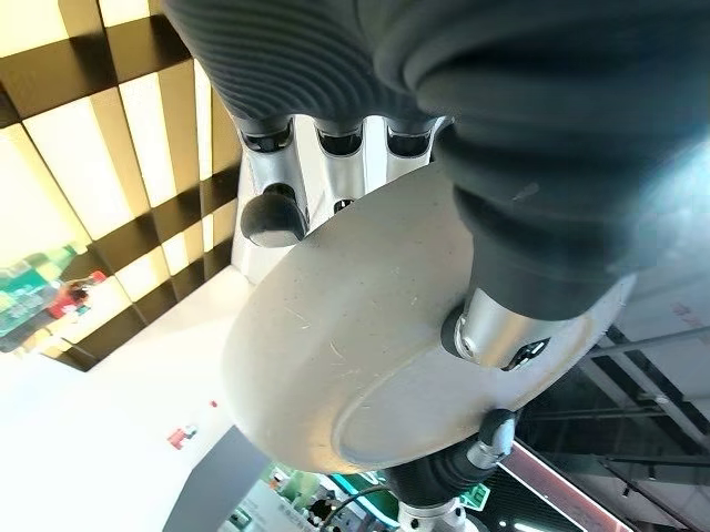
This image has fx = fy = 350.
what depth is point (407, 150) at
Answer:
around 139mm
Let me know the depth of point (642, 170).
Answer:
around 52mm
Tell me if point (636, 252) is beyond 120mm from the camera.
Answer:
no
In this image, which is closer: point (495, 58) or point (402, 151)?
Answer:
point (495, 58)
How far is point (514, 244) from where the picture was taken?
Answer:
around 64mm
